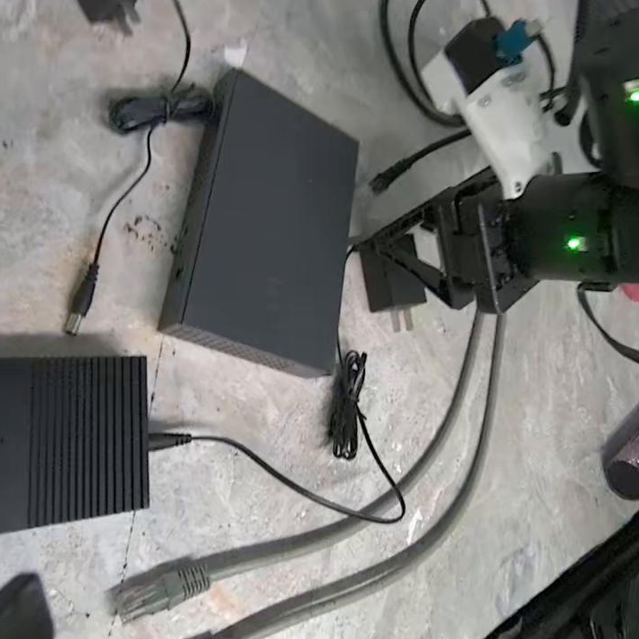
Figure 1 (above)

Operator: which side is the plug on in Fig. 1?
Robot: left
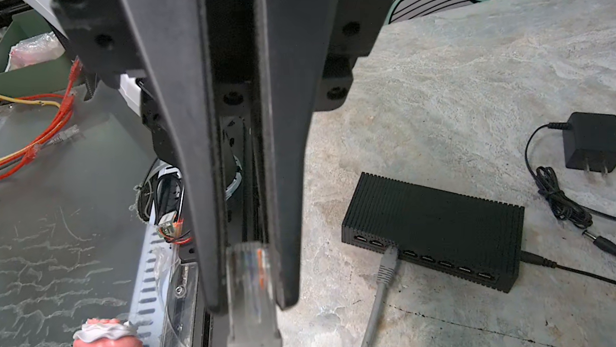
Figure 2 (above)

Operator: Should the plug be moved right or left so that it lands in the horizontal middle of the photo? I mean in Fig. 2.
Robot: left
